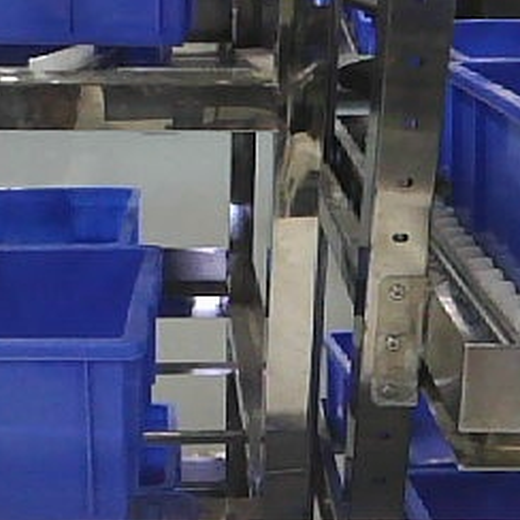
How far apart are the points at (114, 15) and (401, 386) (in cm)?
53.3
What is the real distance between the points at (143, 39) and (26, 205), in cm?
51.9
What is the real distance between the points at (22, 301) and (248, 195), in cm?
59.2
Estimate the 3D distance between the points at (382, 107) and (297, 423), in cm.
32.2
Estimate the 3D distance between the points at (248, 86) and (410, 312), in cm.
24.1
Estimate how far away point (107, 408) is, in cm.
88.9
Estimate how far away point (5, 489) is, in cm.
91.3
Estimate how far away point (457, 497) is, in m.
1.362
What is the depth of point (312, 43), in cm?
76.6
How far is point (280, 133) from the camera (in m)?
0.796
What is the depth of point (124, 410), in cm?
89.6
